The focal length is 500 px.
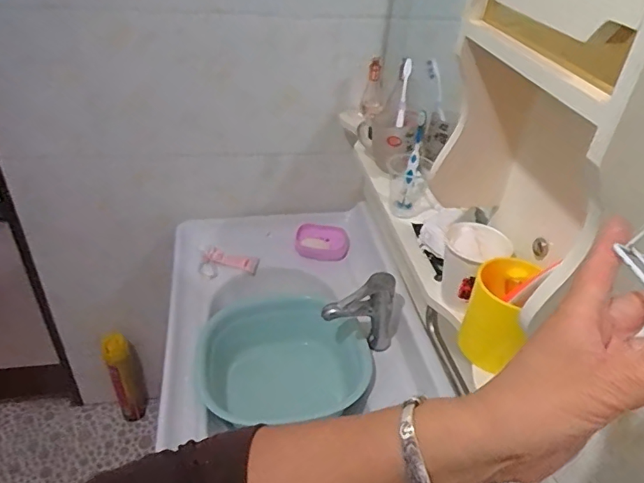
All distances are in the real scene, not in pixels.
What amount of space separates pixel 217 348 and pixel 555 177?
0.69m

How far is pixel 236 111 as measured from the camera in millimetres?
1139

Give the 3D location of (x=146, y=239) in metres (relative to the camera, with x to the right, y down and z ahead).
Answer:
(-0.455, -0.004, 1.288)

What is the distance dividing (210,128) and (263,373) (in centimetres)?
54.4

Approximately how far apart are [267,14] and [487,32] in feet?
2.04

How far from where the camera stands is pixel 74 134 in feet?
3.19

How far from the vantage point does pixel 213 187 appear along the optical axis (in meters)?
1.22

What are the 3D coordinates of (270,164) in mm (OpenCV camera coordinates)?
(-122, -183, 1187)

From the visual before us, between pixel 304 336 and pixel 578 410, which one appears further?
pixel 304 336

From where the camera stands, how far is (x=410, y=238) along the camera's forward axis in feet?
2.31

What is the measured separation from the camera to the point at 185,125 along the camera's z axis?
42.51 inches

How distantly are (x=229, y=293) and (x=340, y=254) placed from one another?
0.27 meters

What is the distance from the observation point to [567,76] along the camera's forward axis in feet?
1.18

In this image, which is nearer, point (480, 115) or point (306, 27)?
point (480, 115)

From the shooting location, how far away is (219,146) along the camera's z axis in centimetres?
114.9

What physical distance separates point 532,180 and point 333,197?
2.240 ft

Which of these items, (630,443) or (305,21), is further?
(305,21)

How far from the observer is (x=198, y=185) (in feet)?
3.95

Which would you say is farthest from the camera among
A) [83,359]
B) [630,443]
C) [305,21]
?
[83,359]

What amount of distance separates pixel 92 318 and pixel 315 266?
27.21 inches

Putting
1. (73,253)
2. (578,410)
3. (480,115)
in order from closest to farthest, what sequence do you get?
(578,410) → (480,115) → (73,253)

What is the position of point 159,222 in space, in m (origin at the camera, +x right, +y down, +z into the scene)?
(-0.412, -0.048, 1.258)

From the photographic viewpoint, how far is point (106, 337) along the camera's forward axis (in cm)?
141.3
